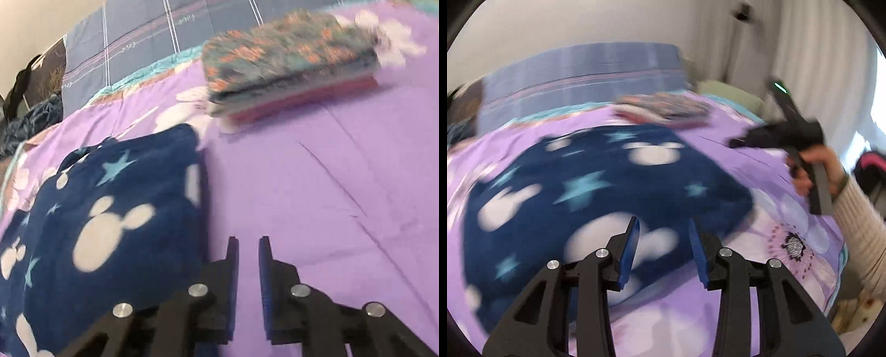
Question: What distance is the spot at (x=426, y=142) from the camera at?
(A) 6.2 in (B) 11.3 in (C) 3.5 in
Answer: (A)

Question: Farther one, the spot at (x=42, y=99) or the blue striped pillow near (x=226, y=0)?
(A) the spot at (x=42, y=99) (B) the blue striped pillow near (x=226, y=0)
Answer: (A)

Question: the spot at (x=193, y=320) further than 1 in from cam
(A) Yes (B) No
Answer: (A)

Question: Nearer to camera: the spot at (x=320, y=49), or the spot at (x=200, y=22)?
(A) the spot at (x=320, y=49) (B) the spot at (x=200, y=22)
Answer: (A)

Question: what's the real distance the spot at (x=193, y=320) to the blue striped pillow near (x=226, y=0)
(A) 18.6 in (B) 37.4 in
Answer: (B)

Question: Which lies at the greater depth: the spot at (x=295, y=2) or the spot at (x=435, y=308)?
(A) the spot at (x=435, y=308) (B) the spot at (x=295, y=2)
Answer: (B)

